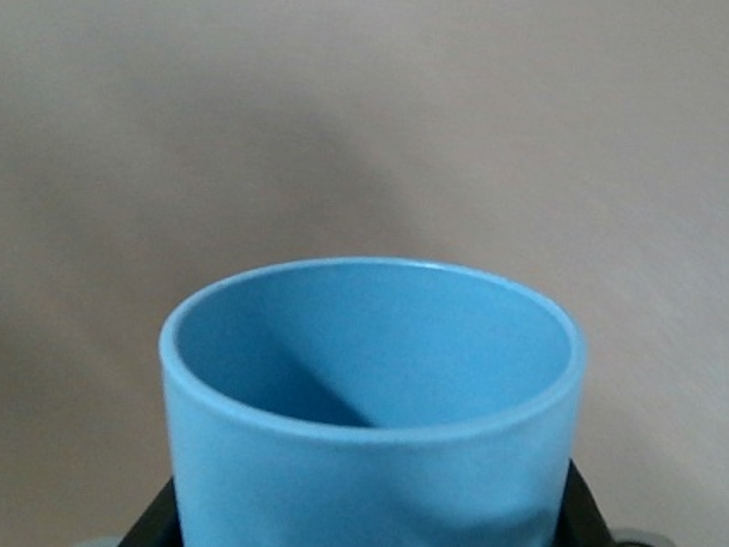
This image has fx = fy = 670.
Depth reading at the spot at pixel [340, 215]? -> 12.0 inches
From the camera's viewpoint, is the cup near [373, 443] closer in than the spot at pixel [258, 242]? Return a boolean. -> true
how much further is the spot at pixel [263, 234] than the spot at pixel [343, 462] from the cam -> 8.5 inches
